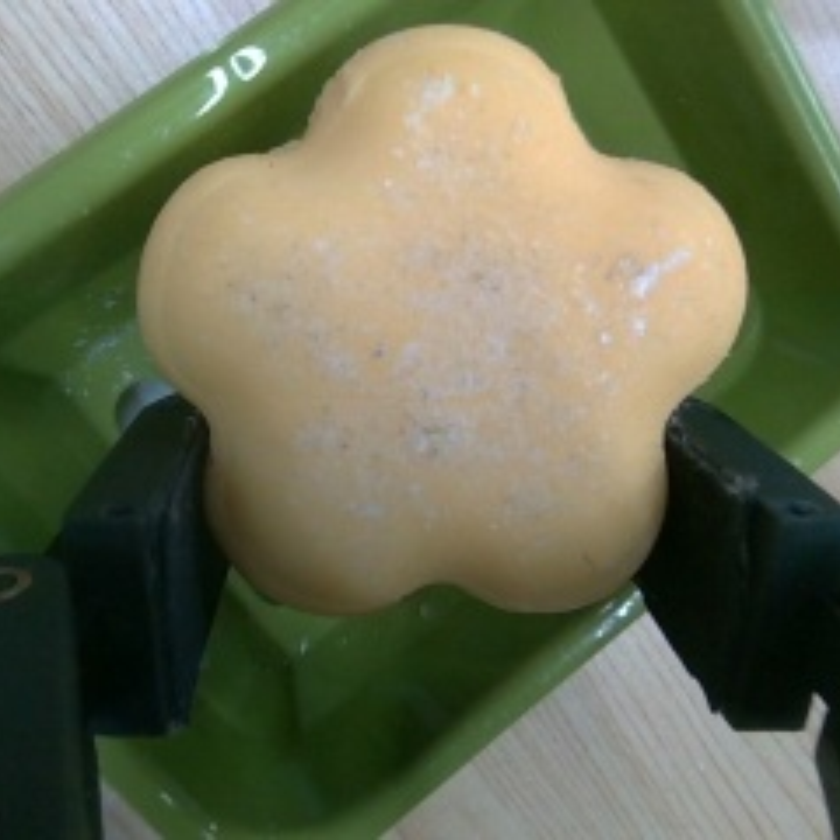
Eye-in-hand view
From this photo, how wide is the flower-shaped yellow soap?
around 49 mm

Depth of the green soap dish from the viewer?
around 107 mm

What is the depth value of the flower-shaped yellow soap?
around 61 mm

